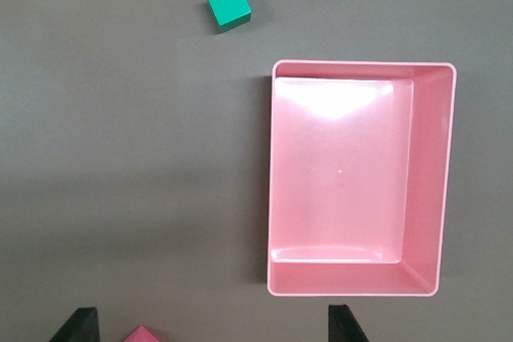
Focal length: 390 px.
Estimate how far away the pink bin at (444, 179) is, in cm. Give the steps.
Real size: about 25.3 cm
Edges: (270, 177), (446, 182)
Apparent size = sqrt((446 - 270)^2 + (182 - 177)^2) = 176 px
Distance = focal length * real size / apparent size = 390 * 25.3 / 176 = 56.1 cm
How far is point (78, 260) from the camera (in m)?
0.64
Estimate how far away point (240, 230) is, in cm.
63.8
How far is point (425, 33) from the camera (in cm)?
59.4
